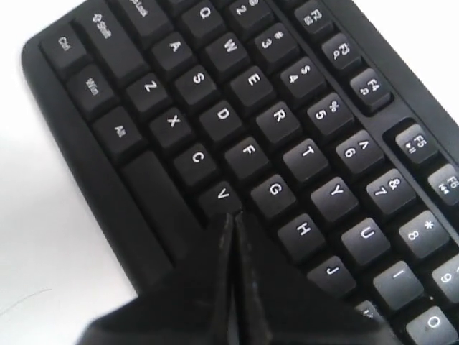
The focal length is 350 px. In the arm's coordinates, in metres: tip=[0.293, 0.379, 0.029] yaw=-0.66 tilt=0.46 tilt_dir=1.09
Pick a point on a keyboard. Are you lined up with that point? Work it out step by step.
Keyboard: pixel (190, 111)
Going straight down, the gripper lands at: (236, 248)
Error right in the image ≈ -0.021 m
Error up in the image ≈ 0.057 m
Image right, in the arm's axes = (cos(yaw), sin(yaw)) = (cos(-0.66), sin(-0.66)) = (0.790, -0.613)
Image up, in the arm's axes = (-sin(yaw), cos(yaw)) = (0.613, 0.790)
Move = error right * image right + error up * image up = -0.021 * (0.790, -0.613) + 0.057 * (0.613, 0.790) = (0.018, 0.058) m
Target = tip + move = (0.293, 0.379) + (0.018, 0.058) = (0.311, 0.437) m
Distance to move = sqrt(0.018^2 + 0.058^2) = 0.061 m
Lined up (within 0.02 m)? 0.061 >= 0.02, so no
